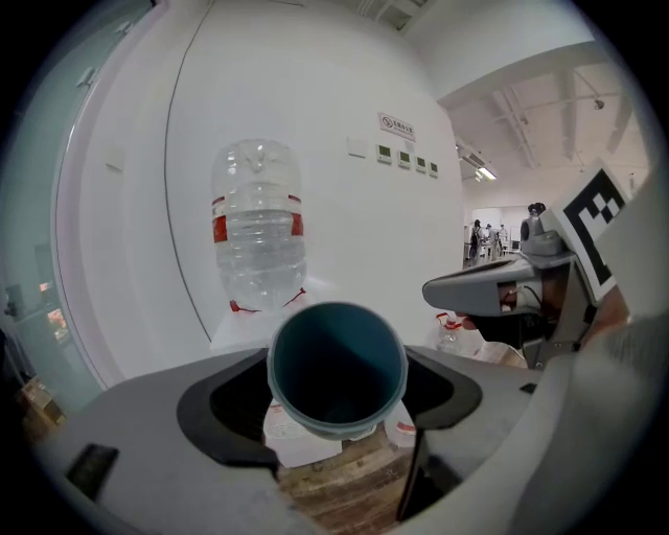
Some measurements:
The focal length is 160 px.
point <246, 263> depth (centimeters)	35.4
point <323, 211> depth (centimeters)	65.3
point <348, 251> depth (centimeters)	72.6
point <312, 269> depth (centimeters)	67.6
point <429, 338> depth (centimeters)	104.6
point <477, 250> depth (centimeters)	337.8
